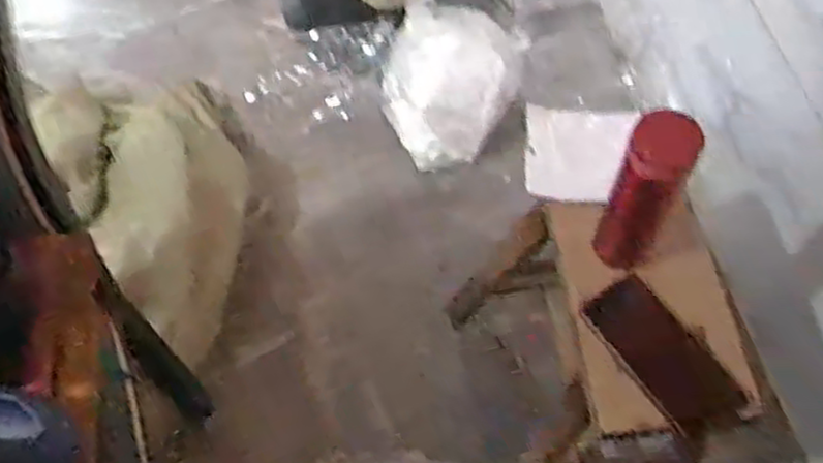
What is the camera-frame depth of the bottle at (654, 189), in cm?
73.3
